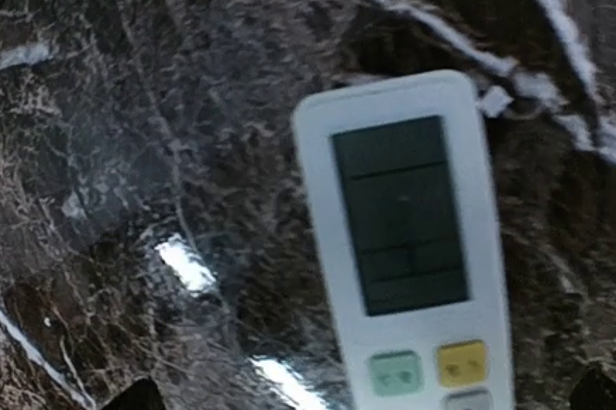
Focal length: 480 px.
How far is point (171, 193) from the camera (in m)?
0.115
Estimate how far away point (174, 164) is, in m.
0.114
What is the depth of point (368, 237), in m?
0.093
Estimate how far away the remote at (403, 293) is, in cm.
9.6
